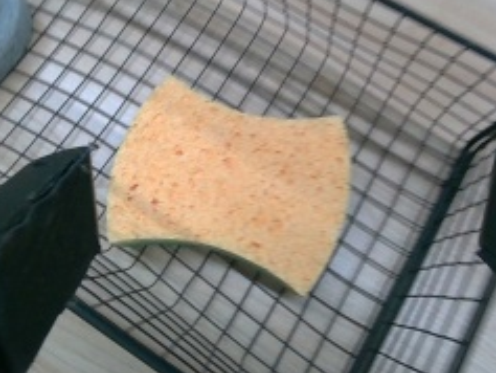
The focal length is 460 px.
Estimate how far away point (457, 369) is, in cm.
13.0
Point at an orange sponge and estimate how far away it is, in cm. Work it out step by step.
Position in the image: (237, 179)
Edges: (118, 151), (346, 213)
Span in pixels = √((346 − 118)² + (213 − 151)²) = 236 px
Physical span ≈ 11.0 cm
Depth = focal length × physical span / span in pixels = 460 × 11.0 / 236 = 21.4 cm
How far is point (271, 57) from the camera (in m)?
0.242
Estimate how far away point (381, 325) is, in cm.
19.7
